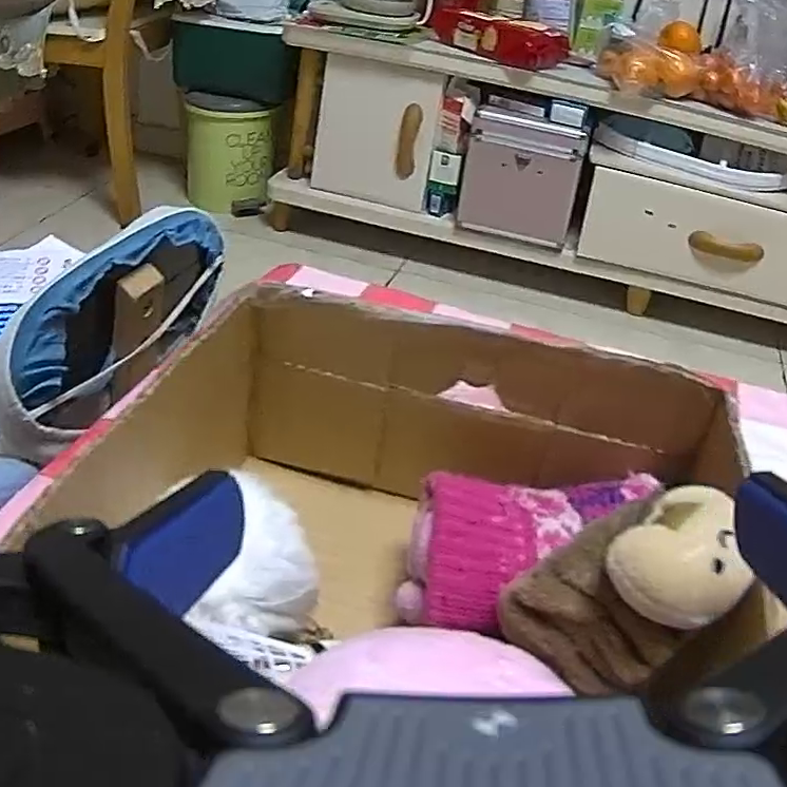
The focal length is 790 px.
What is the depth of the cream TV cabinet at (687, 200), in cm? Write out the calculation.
Actual size ≈ 32.1 cm
Edges: (665, 292), (710, 107)
Size in pixels = sqrt((710 - 665)^2 + (292 - 107)^2) = 190 px
Distance from the camera = focal length * actual size / size in pixels = 790 * 32.1 / 190 = 133.5 cm
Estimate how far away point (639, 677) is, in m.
0.194
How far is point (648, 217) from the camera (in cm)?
127.2
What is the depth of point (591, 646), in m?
0.195
